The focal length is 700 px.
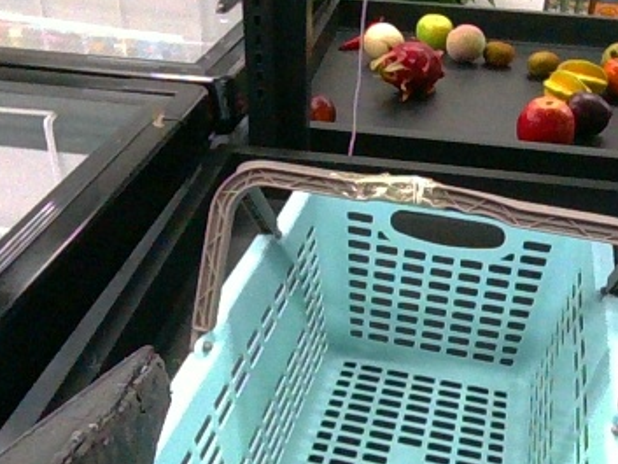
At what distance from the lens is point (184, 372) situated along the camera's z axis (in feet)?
1.512

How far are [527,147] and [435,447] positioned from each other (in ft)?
1.761

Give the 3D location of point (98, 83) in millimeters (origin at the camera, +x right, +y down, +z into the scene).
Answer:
(-289, -206, 1000)

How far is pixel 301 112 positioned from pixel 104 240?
1.300ft

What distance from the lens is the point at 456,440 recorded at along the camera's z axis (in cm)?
64.7

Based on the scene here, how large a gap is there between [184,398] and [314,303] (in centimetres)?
26.5

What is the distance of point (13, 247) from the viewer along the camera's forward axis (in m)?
0.649

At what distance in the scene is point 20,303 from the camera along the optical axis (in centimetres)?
58.8

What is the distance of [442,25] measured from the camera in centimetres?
154.0

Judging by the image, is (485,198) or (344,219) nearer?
(485,198)

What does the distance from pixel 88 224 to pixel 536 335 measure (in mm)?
450

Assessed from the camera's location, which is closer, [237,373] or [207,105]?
[237,373]

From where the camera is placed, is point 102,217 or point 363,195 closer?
point 363,195

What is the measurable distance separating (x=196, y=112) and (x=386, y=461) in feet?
1.732

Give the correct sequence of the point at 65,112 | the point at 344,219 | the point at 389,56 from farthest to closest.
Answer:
1. the point at 389,56
2. the point at 65,112
3. the point at 344,219

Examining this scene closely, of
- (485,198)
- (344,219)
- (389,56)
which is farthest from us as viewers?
(389,56)

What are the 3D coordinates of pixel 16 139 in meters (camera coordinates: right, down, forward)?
(-0.399, -0.127, 1.001)

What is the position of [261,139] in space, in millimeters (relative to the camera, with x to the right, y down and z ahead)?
(-66, -134, 1022)

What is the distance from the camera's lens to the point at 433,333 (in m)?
0.719

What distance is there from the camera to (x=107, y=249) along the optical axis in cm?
72.7

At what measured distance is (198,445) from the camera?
457 mm

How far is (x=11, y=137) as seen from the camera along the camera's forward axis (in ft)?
3.285

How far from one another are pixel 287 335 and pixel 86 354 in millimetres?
192
